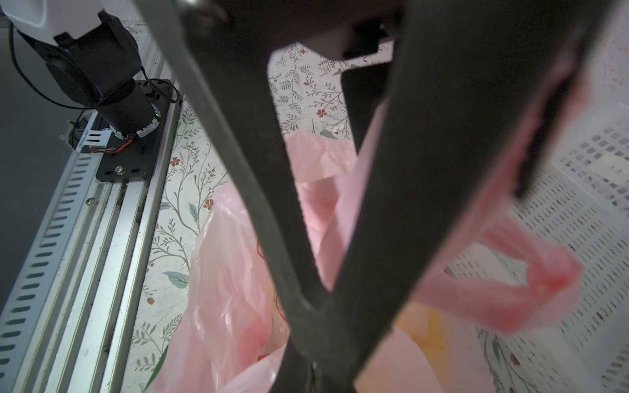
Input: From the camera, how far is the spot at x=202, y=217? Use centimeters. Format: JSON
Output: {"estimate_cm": 30.0}
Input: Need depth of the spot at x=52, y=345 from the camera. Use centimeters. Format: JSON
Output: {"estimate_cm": 22.7}
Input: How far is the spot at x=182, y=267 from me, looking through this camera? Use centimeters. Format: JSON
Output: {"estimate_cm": 26.9}
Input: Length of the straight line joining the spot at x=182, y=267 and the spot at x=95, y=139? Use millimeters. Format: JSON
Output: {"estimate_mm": 258}
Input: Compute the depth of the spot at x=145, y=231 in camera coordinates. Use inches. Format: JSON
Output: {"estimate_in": 11.3}
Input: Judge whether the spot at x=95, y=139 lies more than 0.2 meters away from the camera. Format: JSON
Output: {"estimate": true}
